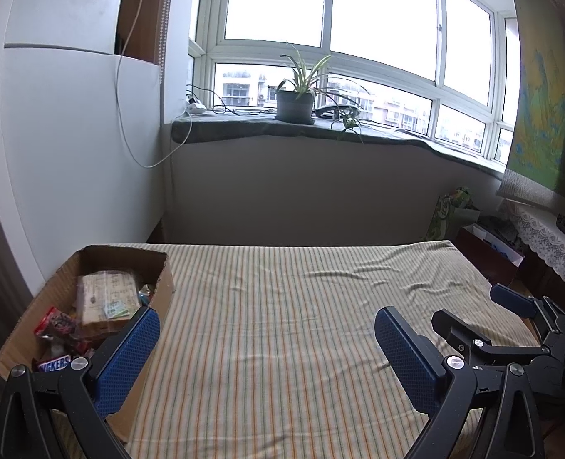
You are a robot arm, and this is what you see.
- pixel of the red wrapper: (58, 323)
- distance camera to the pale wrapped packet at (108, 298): 244 mm.
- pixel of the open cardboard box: (167, 280)
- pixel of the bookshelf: Can't see any bookshelf.
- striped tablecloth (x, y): (293, 332)
